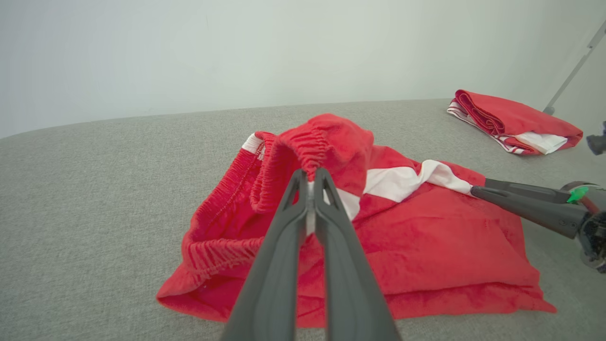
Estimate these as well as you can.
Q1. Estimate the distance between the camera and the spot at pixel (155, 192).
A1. Seen from the camera, the spot at pixel (155, 192) lies at a depth of 20.1 cm.

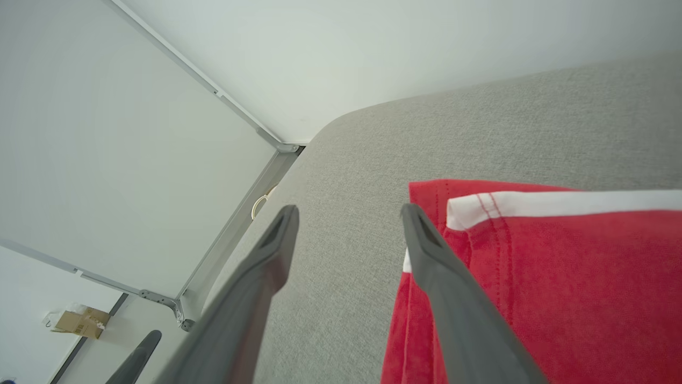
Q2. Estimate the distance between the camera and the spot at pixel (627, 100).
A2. Seen from the camera, the spot at pixel (627, 100) lies at a depth of 15.0 cm.

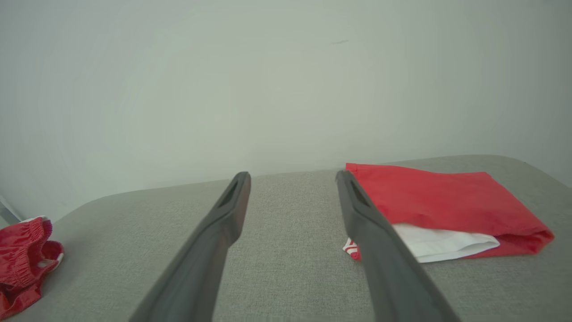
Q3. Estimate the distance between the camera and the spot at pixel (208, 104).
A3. Seen from the camera, the spot at pixel (208, 104) lies at a depth of 52.4 cm.

